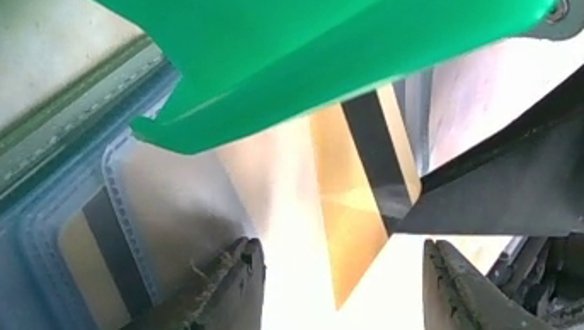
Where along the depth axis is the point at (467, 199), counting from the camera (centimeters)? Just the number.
21.3
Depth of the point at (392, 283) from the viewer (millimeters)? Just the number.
258
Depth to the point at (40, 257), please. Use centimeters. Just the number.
11.3
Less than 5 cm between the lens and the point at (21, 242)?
nope
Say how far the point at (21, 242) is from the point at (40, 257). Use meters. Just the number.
0.004
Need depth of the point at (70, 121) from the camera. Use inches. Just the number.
4.6
